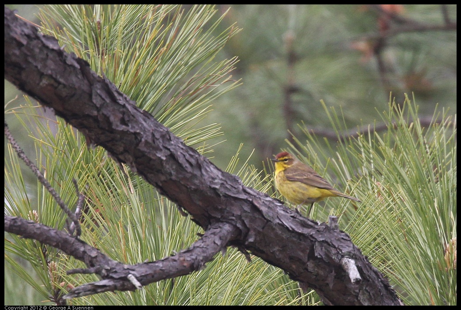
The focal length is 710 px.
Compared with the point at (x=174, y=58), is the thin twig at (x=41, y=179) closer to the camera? yep
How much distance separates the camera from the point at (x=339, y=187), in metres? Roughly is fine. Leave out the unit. 1.17
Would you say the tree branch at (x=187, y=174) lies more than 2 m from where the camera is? nope
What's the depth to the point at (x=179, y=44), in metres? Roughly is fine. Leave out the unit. 1.11
